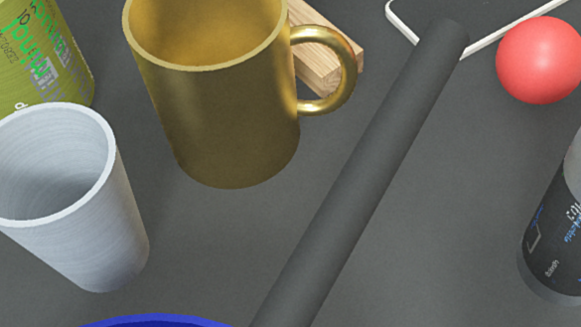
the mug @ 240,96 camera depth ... 32.5 centimeters.
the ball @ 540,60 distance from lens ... 37.2 centimeters.
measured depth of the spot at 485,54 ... 44.1 centimeters.
